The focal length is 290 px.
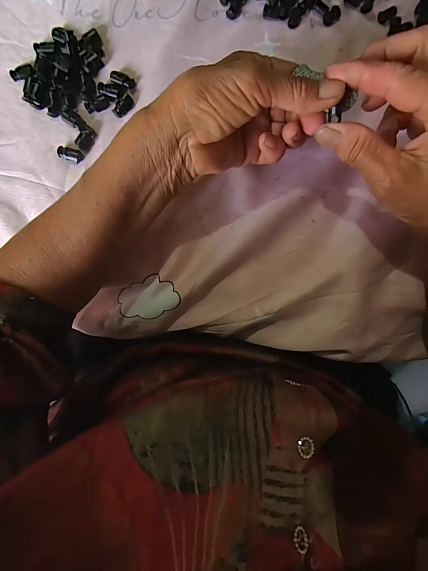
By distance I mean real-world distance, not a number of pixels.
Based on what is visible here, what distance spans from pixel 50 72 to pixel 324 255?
11.71 inches

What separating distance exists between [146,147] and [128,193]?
0.110 ft

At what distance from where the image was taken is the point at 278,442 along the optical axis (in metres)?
0.168

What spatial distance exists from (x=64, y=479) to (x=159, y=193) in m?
0.182

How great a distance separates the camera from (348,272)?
0.252 m

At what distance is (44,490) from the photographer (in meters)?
0.132

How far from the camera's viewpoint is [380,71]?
0.560 ft

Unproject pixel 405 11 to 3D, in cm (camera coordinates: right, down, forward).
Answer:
(16.4, -23.5, 25.0)

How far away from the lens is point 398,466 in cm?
17.5

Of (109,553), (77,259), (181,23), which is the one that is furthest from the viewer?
(181,23)

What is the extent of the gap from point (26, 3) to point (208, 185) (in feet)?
0.790

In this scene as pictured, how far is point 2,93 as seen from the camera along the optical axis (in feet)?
0.897

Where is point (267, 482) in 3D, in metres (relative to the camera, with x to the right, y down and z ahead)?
(0.029, 0.108, 0.159)

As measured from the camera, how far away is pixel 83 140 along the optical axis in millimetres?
268

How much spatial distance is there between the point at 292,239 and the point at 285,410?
14.9 cm

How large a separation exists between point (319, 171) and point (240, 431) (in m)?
0.218

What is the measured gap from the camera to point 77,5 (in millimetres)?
267

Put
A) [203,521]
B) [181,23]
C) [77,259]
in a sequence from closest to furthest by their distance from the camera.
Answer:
[203,521], [77,259], [181,23]

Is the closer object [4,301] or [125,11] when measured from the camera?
[4,301]

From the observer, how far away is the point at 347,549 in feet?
0.530

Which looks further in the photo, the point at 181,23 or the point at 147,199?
the point at 181,23

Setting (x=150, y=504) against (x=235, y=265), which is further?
(x=235, y=265)

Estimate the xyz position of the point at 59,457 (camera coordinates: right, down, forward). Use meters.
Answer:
(-0.076, 0.084, 0.143)
